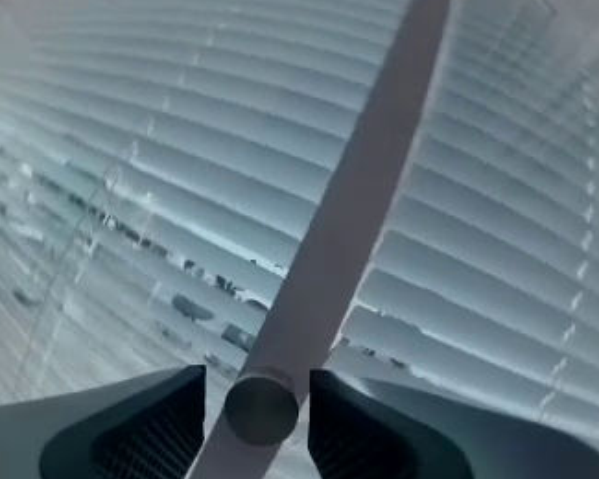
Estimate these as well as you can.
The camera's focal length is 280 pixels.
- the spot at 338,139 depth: 6.8 inches
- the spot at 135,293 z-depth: 6.3 inches
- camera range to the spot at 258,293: 6.1 inches
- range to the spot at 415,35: 5.5 inches
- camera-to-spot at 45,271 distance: 6.7 inches
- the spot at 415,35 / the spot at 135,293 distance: 9.3 inches
